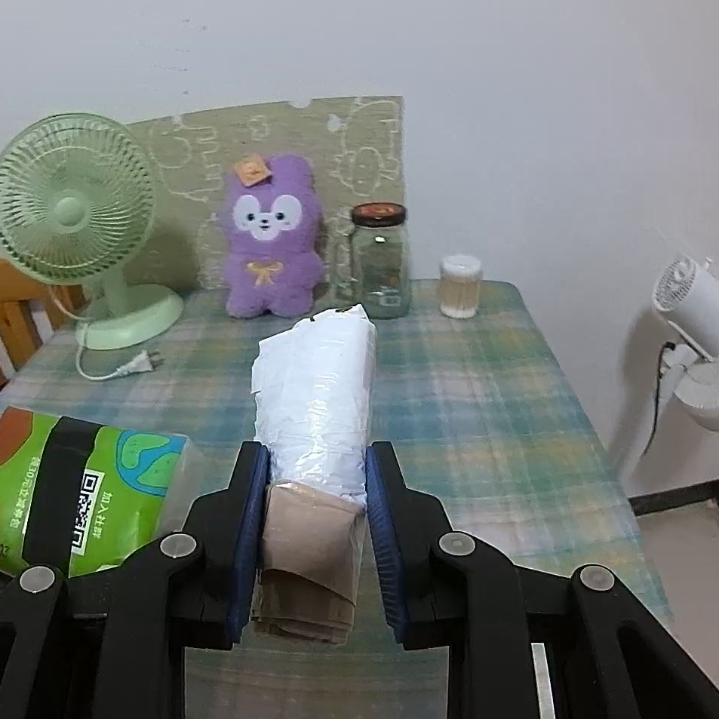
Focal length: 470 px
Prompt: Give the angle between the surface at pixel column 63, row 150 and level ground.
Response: 88°

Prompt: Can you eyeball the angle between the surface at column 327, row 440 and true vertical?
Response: 66°

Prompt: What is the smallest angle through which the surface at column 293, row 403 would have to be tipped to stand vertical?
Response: 66°

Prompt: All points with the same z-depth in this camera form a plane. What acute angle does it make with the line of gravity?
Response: 34°

